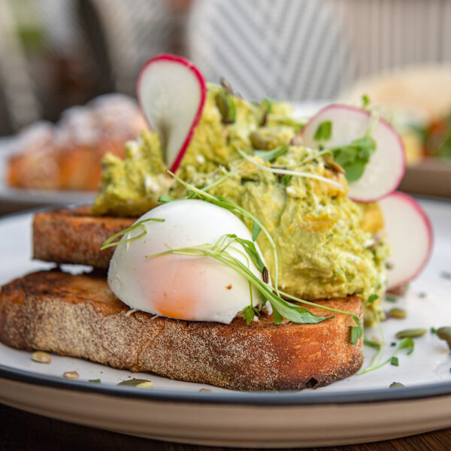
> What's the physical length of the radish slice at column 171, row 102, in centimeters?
Approximately 5 cm.
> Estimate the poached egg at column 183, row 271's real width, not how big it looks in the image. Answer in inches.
Approximately 2 in.
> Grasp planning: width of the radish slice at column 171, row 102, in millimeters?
Approximately 29 mm.
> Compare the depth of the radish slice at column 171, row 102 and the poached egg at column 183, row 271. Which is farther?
The radish slice.
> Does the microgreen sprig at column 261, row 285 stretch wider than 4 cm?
Nope.
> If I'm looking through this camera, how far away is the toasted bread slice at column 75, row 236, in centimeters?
Approximately 41 cm.
